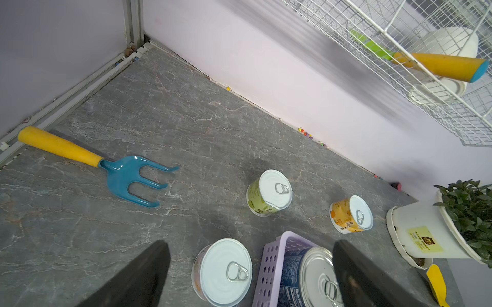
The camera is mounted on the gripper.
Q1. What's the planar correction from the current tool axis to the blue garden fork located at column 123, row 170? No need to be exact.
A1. left: 21 centimetres, down: 7 centimetres

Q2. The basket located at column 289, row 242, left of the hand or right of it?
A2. right

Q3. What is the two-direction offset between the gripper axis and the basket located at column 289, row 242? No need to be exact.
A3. right: 7 centimetres, down: 18 centimetres

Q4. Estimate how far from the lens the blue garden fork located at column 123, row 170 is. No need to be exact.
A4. 29 centimetres

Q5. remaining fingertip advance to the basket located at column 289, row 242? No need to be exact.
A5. 14 centimetres

